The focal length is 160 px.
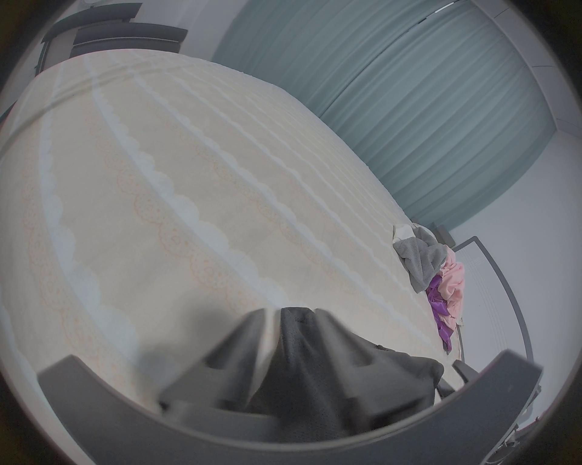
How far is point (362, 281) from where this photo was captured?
178mm

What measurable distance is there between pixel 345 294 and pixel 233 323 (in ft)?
0.366

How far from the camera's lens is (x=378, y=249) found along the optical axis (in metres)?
0.263

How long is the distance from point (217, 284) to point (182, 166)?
0.331 feet

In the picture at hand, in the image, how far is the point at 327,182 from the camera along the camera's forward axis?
0.895 ft

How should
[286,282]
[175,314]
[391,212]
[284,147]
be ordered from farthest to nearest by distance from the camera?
[391,212], [284,147], [286,282], [175,314]

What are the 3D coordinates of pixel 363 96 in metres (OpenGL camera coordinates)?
(0.598, 1.128, -0.960)

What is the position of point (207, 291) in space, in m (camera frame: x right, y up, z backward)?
(-0.047, -0.033, -0.080)

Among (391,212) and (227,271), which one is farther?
(391,212)

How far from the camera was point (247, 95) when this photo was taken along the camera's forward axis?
311 millimetres

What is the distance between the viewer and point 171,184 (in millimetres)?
96

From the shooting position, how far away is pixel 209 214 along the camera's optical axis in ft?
0.345

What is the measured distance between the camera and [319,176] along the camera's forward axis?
263 mm

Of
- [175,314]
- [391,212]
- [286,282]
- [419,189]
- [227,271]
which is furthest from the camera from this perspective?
[419,189]

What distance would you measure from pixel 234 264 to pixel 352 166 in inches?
23.49

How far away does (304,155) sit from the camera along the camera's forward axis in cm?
27.8

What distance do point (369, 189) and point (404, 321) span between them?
1.459 feet

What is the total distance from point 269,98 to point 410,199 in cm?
146.8

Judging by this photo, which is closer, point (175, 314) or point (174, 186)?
point (175, 314)

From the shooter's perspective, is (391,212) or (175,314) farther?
(391,212)

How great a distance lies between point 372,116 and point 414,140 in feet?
1.334

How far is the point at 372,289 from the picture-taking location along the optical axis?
183 millimetres

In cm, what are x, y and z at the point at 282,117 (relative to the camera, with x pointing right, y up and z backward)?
(-2.3, 31.0, -36.0)
